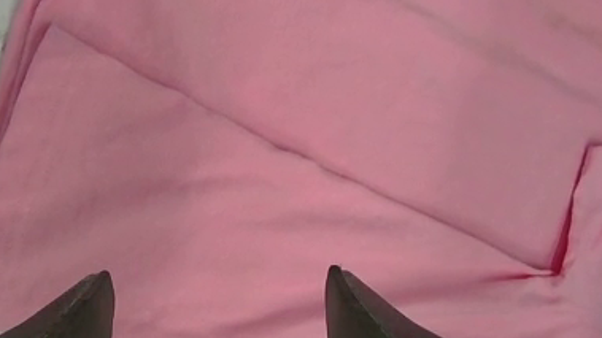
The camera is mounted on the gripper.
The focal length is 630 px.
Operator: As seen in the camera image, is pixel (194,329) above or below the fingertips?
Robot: below
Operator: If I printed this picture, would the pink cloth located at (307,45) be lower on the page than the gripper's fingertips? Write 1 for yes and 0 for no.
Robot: 0
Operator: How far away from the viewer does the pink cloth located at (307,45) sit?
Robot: 12.8 inches
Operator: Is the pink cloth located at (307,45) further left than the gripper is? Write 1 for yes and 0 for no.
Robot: 0
